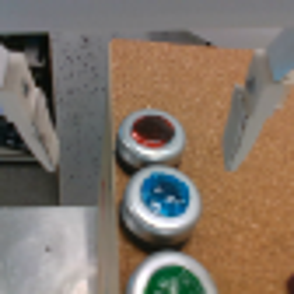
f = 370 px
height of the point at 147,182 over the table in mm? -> 42
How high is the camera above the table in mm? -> 299
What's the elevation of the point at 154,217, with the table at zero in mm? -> 38
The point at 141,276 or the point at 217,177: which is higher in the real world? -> point at 141,276
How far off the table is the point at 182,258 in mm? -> 31
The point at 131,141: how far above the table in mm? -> 36
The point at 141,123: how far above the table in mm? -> 42
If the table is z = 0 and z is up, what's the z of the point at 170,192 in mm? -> 42
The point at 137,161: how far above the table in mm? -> 26
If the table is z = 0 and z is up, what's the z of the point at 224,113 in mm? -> 0
